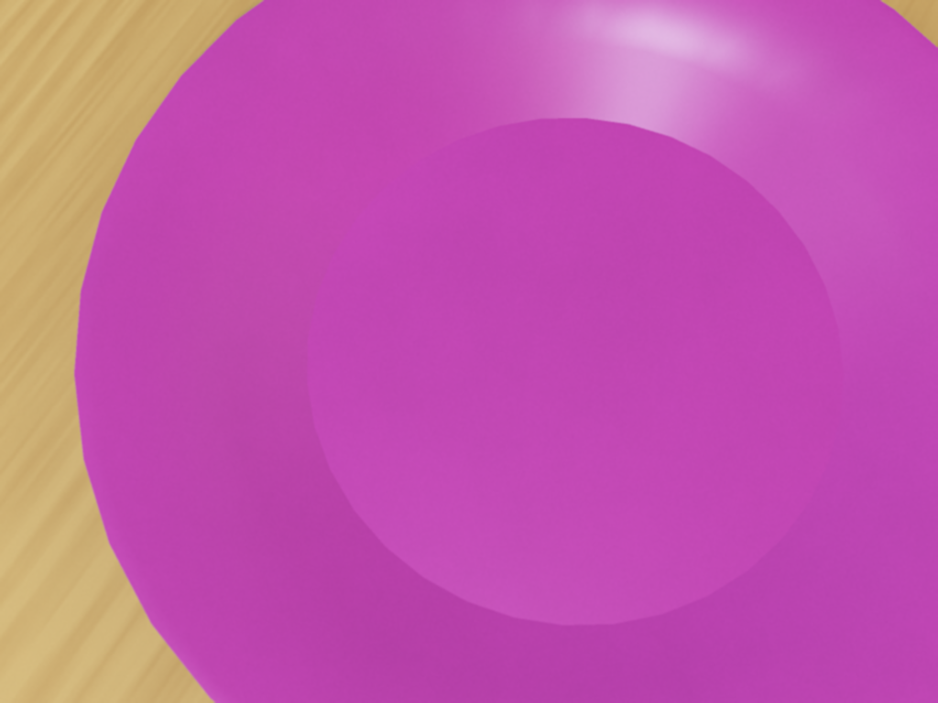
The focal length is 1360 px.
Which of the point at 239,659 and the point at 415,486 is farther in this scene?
the point at 415,486

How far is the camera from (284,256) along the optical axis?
261 millimetres

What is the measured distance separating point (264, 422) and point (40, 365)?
0.156 ft

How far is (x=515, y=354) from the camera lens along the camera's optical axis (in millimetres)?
258

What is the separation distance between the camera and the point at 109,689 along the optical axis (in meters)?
0.241

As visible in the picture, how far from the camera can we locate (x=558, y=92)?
0.275 m

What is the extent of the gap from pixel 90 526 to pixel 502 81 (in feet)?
0.388

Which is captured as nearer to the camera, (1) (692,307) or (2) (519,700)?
(2) (519,700)

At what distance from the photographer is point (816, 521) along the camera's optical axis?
0.247m

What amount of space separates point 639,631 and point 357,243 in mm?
91

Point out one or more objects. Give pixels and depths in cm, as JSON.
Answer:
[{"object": "plate", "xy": [529, 354], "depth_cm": 25.8}]

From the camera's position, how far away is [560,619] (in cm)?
24.2

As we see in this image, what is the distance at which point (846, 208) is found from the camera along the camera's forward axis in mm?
264

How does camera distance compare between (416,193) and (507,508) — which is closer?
(507,508)

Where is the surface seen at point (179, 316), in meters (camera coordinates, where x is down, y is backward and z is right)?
(-0.006, -0.249, -0.053)

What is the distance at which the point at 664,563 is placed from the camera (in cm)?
24.5

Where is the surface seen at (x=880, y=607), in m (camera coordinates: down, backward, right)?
(0.044, -0.234, 0.071)

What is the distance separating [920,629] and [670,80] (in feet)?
0.382
